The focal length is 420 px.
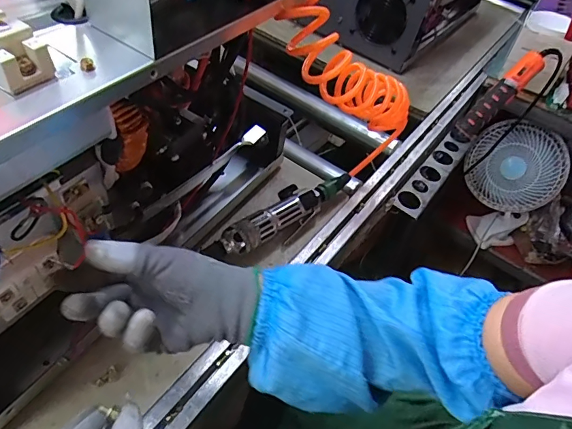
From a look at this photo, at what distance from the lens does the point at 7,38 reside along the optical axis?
0.26m

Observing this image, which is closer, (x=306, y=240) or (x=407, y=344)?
(x=407, y=344)

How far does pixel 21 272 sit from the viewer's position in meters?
0.35

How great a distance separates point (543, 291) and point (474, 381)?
0.09 meters

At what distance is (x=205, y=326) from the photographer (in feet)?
1.10

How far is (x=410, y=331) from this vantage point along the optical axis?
0.33 metres

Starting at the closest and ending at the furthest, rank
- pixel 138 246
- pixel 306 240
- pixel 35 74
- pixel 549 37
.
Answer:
pixel 35 74
pixel 138 246
pixel 306 240
pixel 549 37

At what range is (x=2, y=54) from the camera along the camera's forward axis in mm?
258

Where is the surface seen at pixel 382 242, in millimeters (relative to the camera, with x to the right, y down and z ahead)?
(293, 84, 1291)

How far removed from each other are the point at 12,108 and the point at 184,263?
0.16 m

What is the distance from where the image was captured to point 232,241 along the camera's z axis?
0.53m

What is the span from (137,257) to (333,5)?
74.3cm

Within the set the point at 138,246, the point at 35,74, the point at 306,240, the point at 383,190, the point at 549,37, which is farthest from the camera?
the point at 549,37

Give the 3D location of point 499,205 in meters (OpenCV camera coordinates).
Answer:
(0.509, -0.020, 1.012)

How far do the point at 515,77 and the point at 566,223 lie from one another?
0.61 m

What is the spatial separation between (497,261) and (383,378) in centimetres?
90.9

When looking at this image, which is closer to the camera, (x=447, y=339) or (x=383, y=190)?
(x=447, y=339)

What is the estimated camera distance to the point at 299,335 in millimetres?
325

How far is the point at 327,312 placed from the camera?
336 mm

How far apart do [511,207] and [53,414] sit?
982mm

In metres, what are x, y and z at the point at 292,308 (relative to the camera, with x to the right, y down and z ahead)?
(0.005, 0.073, 0.332)

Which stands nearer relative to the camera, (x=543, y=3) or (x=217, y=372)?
(x=217, y=372)

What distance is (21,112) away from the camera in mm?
282
